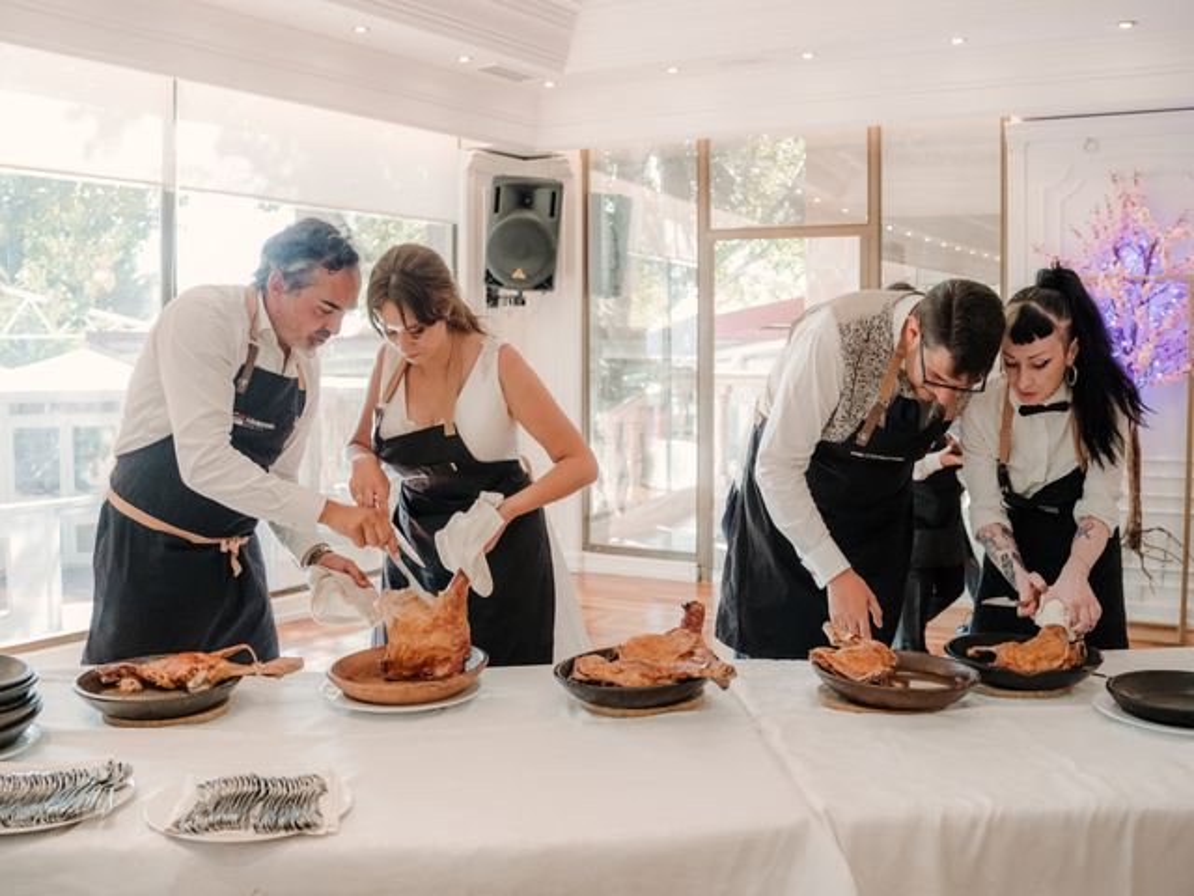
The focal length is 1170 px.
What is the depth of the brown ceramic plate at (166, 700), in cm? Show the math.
Opposite edges: (73, 687), (227, 702)
Real size ≈ 23.0 cm
Size in pixels = √((227 − 73)² + (702 − 687)²) = 155 px
Depth = focal length × real size ÷ size in pixels = 1170 × 23.0 ÷ 155 = 173.6 cm
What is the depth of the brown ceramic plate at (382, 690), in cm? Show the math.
Opposite edges: (328, 675), (479, 679)
Real size ≈ 23.6 cm
Size in pixels = √((479 − 328)² + (679 − 675)²) = 151 px
Depth = focal length × real size ÷ size in pixels = 1170 × 23.6 ÷ 151 = 182.9 cm
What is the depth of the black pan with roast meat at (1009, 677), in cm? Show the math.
Opposite edges: (943, 649), (1103, 660)
Real size ≈ 26.3 cm
Size in pixels = √((1103 − 943)² + (660 − 649)²) = 160 px
Depth = focal length × real size ÷ size in pixels = 1170 × 26.3 ÷ 160 = 192.3 cm
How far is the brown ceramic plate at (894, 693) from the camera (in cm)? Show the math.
Opposite edges: (820, 681), (977, 681)
Real size ≈ 24.8 cm
Size in pixels = 977 − 820 = 157 px
Depth = focal length × real size ÷ size in pixels = 1170 × 24.8 ÷ 157 = 184.8 cm
